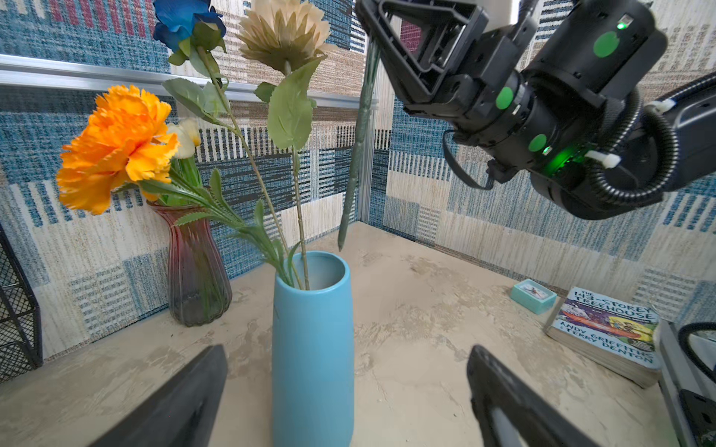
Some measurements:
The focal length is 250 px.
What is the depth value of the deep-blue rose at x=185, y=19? About 256 millimetres
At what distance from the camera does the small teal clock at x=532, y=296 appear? About 525 millimetres
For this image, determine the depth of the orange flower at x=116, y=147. About 157 millimetres
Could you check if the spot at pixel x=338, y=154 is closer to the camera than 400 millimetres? Nope
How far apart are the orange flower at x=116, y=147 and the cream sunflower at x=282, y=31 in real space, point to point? About 176 millimetres
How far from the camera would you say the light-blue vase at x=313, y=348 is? About 220 millimetres
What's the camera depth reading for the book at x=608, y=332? About 446 millimetres
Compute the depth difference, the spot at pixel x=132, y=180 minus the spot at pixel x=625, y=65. About -32 millimetres
